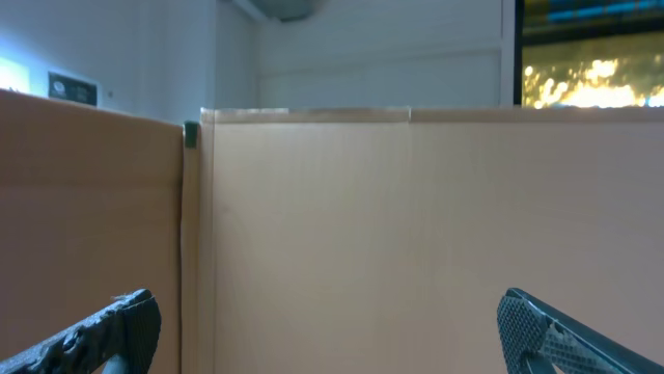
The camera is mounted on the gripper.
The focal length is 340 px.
Which is more close to camera, the spot at (281, 175) or the spot at (87, 332)? Answer in JSON.
=> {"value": "spot at (87, 332)"}
Which lies at the greater depth: the spot at (31, 141) or the spot at (147, 60)? Answer in JSON.
=> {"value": "spot at (147, 60)"}
Say the depth of the spot at (611, 113). (Unit: cm) Answer in JSON.
=> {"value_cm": 60}
please estimate depth for the spot at (417, 54)
(Unit: cm) Answer in JSON.
=> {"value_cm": 233}
